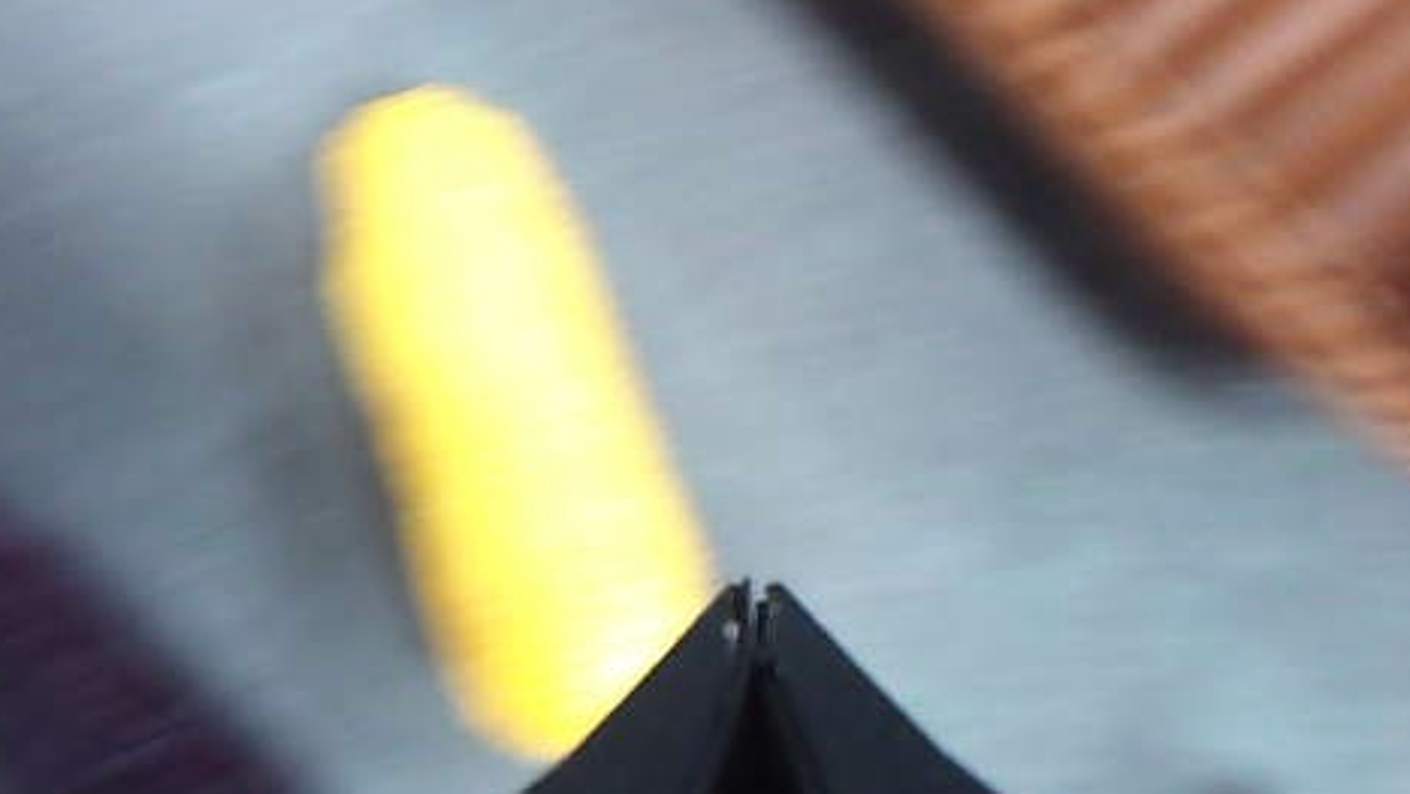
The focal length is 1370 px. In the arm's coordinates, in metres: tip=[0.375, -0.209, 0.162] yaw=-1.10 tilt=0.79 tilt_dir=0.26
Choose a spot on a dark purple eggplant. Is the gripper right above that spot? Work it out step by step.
Dark purple eggplant: pixel (149, 792)
Spot straight below the gripper: (593, 791)
Gap right in the image ≈ -0.078 m
Gap up in the image ≈ -0.003 m
Image right, in the arm's axes = (cos(yaw), sin(yaw)) = (cos(-1.10), sin(-1.10)) = (0.454, -0.891)
Image up, in the arm's axes = (-sin(yaw), cos(yaw)) = (0.891, 0.454)
Move = gap right × image right + gap up × image up = -0.078 × (0.454, -0.891) + (-0.003) × (0.891, 0.454) = (-0.038, 0.068) m
Goal = tip + move = (0.375, -0.209) + (-0.038, 0.068) = (0.337, -0.141) m
Distance to move = √((-0.038)² + 0.068²) = 0.078 m
Lined up (within 0.02 m)? 0.078 ≥ 0.02, so no
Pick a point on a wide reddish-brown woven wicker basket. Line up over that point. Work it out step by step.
Wide reddish-brown woven wicker basket: pixel (1351, 7)
Spot straight below the gripper: (593, 791)
Gap right in the image ≈ 0.192 m
Gap up in the image ≈ 0.203 m
Image right, in the arm's axes = (cos(yaw), sin(yaw)) = (cos(-1.10), sin(-1.10)) = (0.454, -0.891)
Image up, in the arm's axes = (-sin(yaw), cos(yaw)) = (0.891, 0.454)
Move = gap right × image right + gap up × image up = 0.192 × (0.454, -0.891) + 0.203 × (0.891, 0.454) = (0.268, -0.079) m
Goal = tip + move = (0.375, -0.209) + (0.268, -0.079) = (0.643, -0.288) m
Distance to move = √(0.268² + (-0.079)²) = 0.279 m
Already lined up (within 0.02 m)? 0.279 ≥ 0.02, so no
